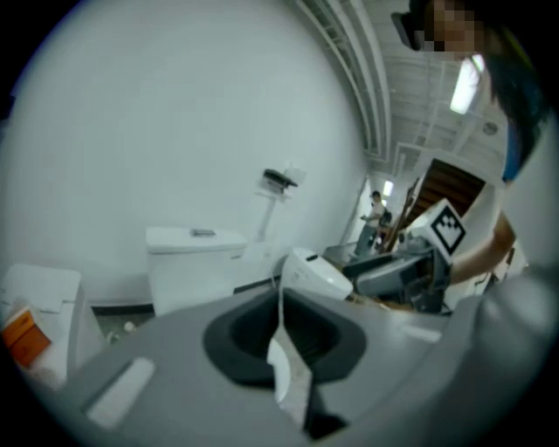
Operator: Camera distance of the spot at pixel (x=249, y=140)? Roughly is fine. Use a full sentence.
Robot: Along the camera's viewing axis, the spot at pixel (x=249, y=140) is 0.7 metres out.
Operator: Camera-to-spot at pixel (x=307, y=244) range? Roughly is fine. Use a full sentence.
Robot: The spot at pixel (x=307, y=244) sits 1.7 metres from the camera.
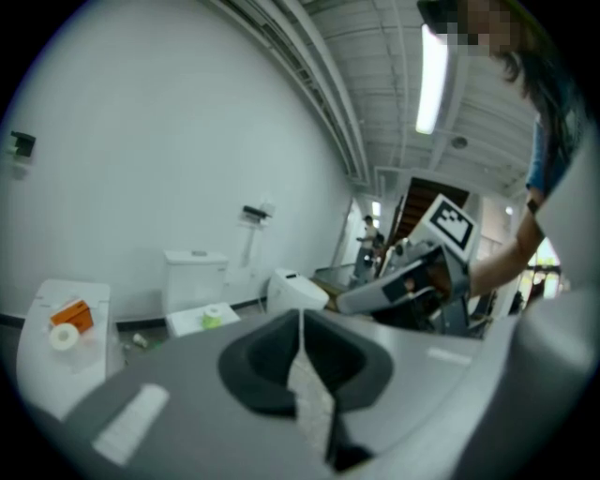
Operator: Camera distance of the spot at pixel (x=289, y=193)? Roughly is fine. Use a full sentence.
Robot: Along the camera's viewing axis, the spot at pixel (x=289, y=193) is 1.6 metres out.
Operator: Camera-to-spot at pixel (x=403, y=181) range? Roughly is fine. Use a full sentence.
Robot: The spot at pixel (x=403, y=181) sits 2.4 metres from the camera.
